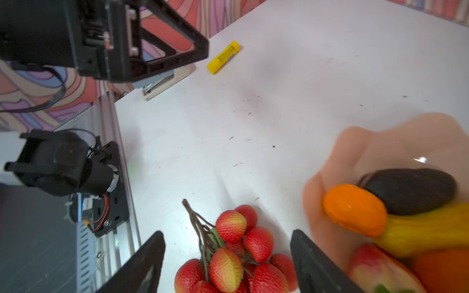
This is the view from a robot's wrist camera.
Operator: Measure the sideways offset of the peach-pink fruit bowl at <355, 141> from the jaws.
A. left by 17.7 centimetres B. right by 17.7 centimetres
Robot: B.
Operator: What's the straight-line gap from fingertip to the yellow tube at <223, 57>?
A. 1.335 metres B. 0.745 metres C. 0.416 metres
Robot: C.
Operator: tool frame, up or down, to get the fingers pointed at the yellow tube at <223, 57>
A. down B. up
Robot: B.
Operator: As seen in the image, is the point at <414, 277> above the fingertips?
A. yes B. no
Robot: B.
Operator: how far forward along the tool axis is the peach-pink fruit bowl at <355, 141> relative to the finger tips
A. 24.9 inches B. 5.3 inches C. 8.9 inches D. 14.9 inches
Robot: B.
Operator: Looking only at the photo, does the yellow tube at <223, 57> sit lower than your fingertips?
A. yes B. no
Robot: B.
